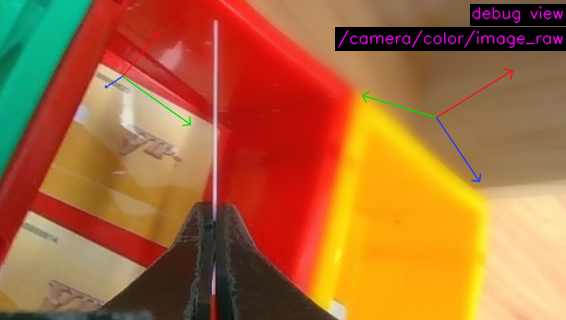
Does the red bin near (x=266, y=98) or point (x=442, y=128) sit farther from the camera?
point (x=442, y=128)
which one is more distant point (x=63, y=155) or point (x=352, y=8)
point (x=352, y=8)
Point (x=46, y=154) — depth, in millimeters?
148 mm
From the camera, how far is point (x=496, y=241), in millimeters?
473 mm
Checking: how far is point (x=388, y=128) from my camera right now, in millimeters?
256 mm
